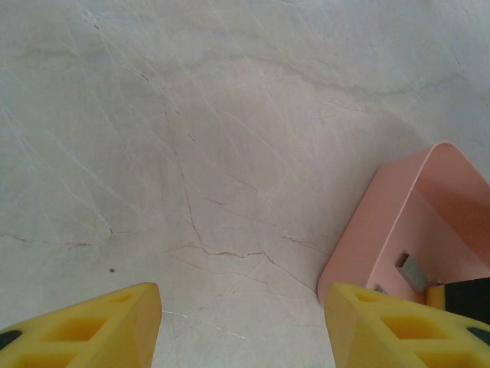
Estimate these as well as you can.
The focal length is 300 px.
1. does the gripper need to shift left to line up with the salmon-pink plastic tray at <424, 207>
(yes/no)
No
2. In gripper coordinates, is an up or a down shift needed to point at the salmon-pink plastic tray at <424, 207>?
down
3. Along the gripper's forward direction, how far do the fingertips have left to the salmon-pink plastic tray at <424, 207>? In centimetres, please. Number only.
13.0
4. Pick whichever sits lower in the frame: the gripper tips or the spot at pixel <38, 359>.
The spot at pixel <38, 359>
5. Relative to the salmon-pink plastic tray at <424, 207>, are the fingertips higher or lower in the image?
Lower
